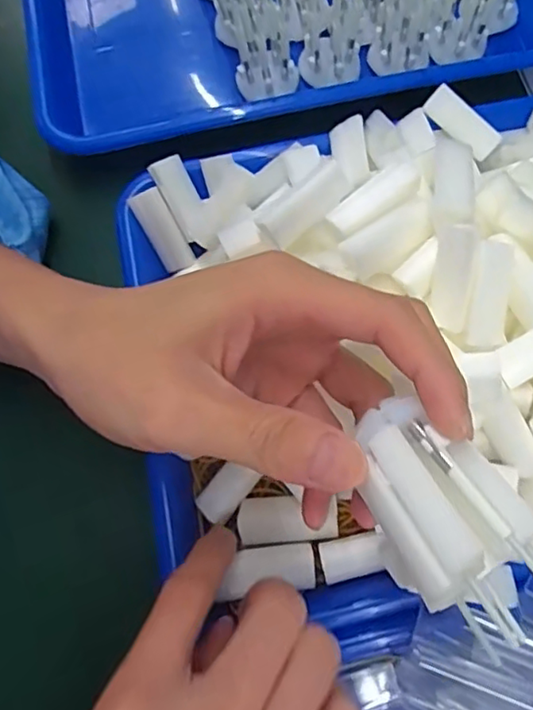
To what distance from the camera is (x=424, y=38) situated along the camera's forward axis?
0.351 meters

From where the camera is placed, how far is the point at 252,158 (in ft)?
1.084

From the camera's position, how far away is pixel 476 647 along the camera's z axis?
25.7 centimetres

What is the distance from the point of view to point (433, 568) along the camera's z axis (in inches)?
6.38

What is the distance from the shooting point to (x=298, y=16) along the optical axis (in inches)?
14.56

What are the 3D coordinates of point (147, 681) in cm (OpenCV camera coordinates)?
(-3.5, 10.0, 20.2)

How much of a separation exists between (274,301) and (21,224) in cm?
19.1

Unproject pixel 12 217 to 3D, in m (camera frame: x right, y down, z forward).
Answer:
(-0.128, -0.074, 0.321)

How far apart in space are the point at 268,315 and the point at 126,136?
20.4cm

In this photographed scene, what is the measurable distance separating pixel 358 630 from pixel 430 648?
32 millimetres

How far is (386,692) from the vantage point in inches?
10.47

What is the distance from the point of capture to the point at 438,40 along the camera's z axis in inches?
14.05

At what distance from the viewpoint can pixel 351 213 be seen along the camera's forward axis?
0.850 feet

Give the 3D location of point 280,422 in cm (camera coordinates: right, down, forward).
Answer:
(0.6, 1.9, 18.6)

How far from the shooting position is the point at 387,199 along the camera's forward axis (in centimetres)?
25.9
